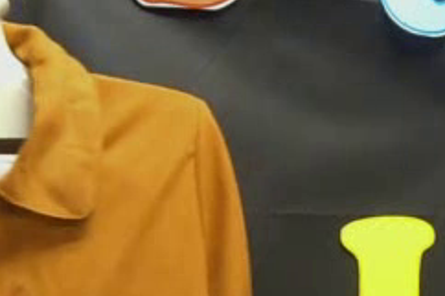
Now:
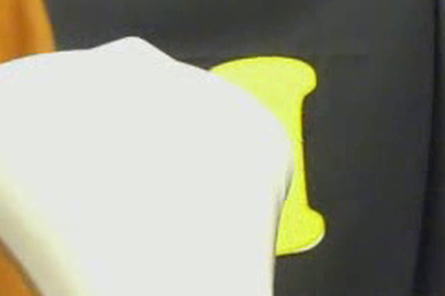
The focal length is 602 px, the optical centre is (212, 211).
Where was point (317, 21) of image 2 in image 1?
[439, 183]
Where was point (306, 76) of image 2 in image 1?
[425, 233]
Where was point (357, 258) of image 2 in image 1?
out of view
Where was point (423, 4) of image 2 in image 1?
out of view
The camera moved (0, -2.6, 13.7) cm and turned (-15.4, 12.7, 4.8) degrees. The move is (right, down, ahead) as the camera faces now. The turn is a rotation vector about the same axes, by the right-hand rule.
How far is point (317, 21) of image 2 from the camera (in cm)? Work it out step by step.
In image 1: (439, 183)
Lens distortion: too large to triangulate
Depth by eye ~ 82.7 cm
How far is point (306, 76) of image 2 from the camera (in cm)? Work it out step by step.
In image 1: (425, 233)
Lens distortion: too large to triangulate
Depth by eye ~ 84.0 cm
